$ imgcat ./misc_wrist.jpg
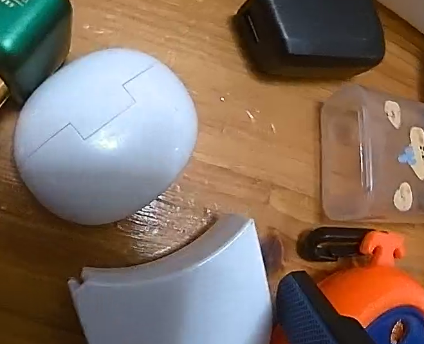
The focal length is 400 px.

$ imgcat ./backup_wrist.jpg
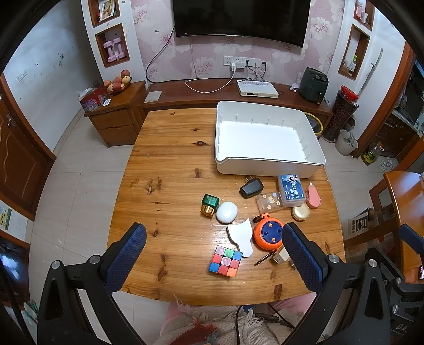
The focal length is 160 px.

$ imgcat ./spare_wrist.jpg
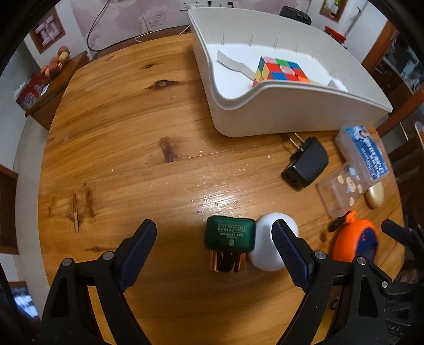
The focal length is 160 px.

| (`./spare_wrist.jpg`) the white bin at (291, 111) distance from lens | 128 millimetres |
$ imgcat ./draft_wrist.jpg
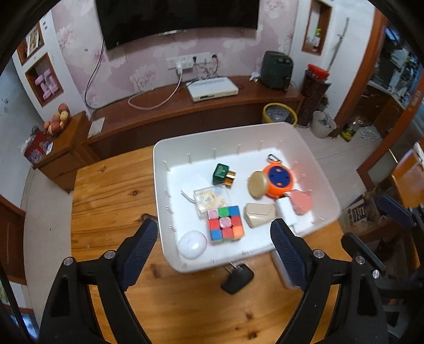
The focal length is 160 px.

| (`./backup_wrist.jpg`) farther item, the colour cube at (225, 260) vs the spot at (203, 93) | the spot at (203, 93) |
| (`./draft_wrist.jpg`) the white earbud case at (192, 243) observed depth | 265 millimetres |
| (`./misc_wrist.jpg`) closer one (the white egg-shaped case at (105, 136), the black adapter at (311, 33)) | the white egg-shaped case |
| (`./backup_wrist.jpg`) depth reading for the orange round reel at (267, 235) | 325 millimetres |
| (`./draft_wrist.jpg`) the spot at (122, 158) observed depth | 388 millimetres |
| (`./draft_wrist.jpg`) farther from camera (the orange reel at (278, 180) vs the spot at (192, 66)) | the spot at (192, 66) |
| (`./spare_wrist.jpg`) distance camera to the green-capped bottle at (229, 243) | 105 millimetres |
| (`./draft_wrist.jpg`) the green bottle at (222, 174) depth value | 319 millimetres |
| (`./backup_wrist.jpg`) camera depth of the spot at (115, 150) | 1361 millimetres |
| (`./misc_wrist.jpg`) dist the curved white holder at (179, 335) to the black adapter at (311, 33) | 105 millimetres |
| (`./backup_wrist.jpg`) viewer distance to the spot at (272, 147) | 495 millimetres |
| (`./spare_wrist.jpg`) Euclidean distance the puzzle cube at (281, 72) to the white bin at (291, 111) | 58 millimetres |
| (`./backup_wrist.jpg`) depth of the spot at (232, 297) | 284 millimetres |
